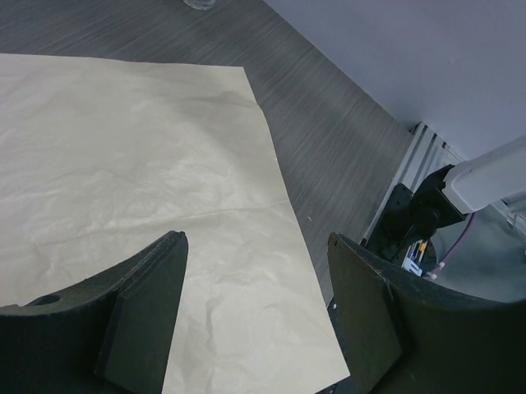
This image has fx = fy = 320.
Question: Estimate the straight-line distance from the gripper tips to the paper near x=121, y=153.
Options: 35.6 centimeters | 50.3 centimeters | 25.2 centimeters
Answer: 35.6 centimeters

